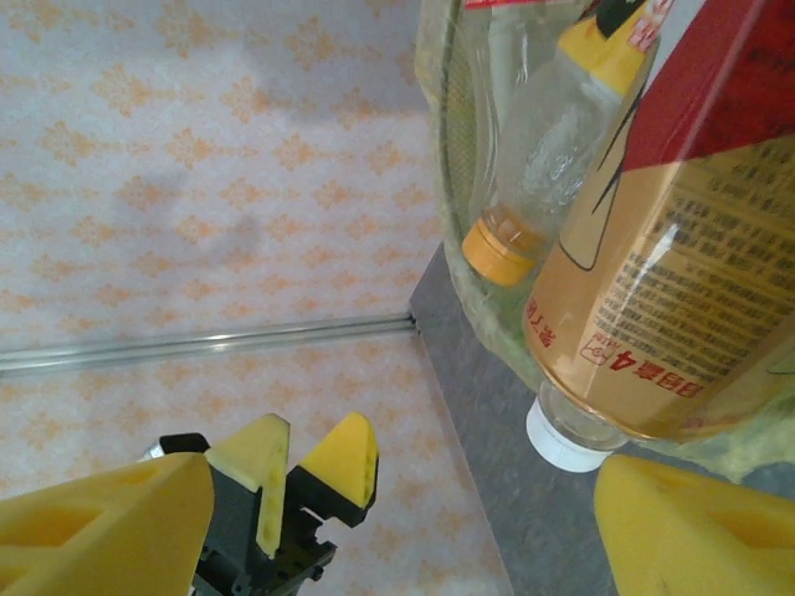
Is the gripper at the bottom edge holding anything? No, its yellow fingers are wide apart with nothing gripped between them.
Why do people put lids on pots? A lid traps heat and steam, so food cooks faster.
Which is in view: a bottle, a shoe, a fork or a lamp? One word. Bottle
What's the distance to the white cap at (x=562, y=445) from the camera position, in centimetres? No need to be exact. 16 cm
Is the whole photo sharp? No, the yellow fingers closest to the camera look blurry.
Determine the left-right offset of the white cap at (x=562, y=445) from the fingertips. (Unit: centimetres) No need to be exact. Right: 5 cm
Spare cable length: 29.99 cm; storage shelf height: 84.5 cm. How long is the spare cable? 29.99 cm
